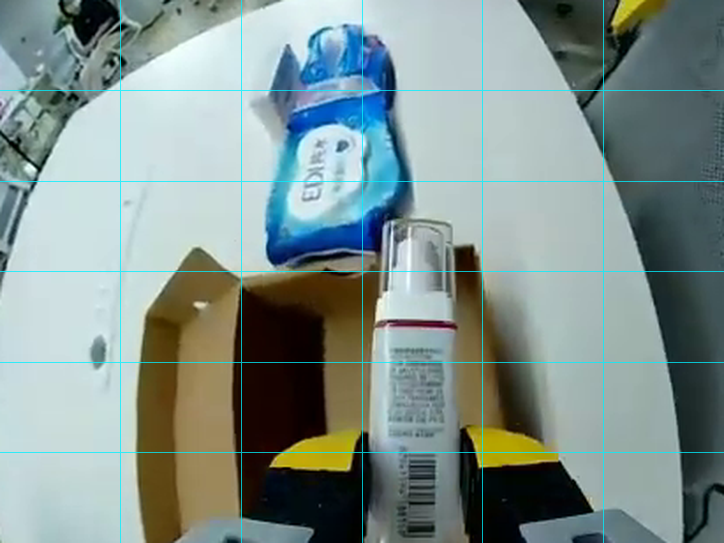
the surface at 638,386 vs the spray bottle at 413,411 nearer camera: The spray bottle at 413,411.
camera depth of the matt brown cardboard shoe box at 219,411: 21.9 centimeters.
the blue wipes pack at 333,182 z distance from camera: 31.6 centimeters.
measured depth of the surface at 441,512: 8.7 centimeters.
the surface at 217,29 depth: 64.8 centimeters.
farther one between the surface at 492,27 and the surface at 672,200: The surface at 492,27.
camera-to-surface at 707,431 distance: 17.1 centimeters.
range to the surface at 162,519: 24.9 centimeters.
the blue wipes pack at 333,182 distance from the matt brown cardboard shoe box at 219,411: 20.5 centimeters.
